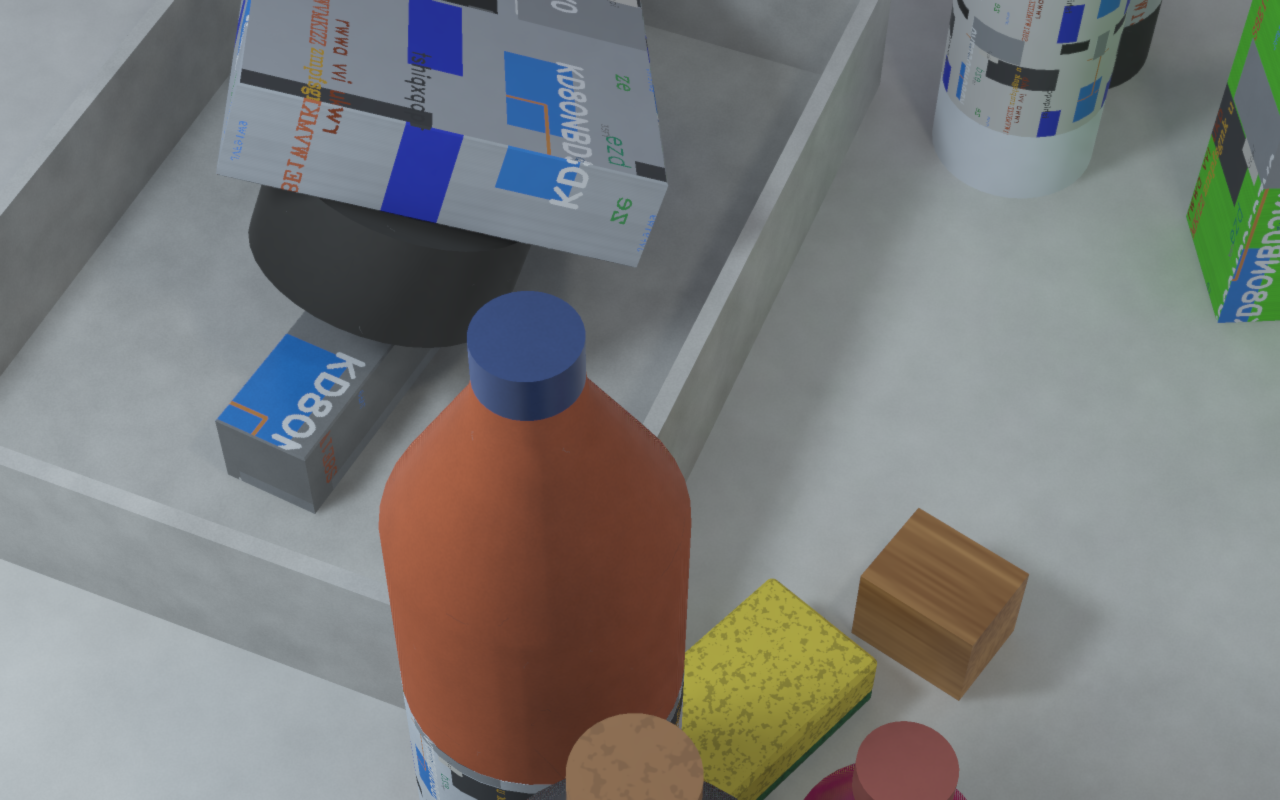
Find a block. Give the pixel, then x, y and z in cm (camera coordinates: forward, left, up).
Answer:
(938, 603), at (81.5, -11.3, -7.7)

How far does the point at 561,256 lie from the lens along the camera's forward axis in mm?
972

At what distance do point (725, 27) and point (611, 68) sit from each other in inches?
7.09

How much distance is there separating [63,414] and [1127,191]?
0.492 metres

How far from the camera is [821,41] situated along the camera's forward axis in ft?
3.378

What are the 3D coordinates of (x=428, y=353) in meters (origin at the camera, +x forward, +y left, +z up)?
(0.928, 0.091, 0.020)

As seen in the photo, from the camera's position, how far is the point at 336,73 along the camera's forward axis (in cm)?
81.1

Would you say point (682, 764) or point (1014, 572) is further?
point (1014, 572)

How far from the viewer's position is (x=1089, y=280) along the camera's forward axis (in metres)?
0.970

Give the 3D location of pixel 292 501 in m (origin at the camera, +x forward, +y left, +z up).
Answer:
(0.884, 0.143, -0.042)

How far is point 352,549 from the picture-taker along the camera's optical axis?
873 mm

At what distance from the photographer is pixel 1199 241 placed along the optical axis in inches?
38.37

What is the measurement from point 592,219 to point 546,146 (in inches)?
1.38

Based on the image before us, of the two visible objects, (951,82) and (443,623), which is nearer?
(443,623)

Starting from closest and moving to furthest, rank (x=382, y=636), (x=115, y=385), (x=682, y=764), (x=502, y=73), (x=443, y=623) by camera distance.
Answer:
(x=682, y=764) → (x=443, y=623) → (x=382, y=636) → (x=502, y=73) → (x=115, y=385)

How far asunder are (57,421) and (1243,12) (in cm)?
61.0

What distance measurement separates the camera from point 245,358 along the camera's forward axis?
93.4 cm

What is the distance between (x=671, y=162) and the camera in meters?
1.009
